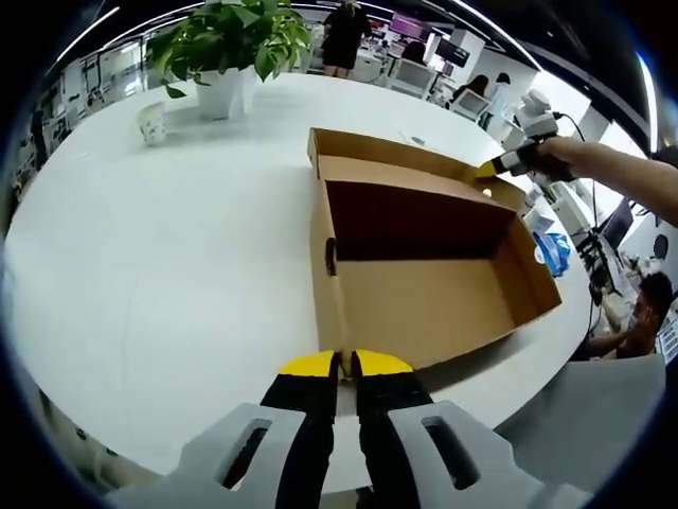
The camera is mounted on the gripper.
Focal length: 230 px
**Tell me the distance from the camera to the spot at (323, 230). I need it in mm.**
160 millimeters

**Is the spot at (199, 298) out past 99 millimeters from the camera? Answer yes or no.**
Yes

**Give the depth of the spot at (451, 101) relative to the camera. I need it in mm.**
2222 millimeters

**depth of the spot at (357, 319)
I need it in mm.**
202 millimeters

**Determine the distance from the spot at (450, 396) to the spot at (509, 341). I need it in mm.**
134 millimeters

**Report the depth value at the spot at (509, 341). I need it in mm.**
240 millimeters

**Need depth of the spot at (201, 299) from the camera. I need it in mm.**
187 millimeters

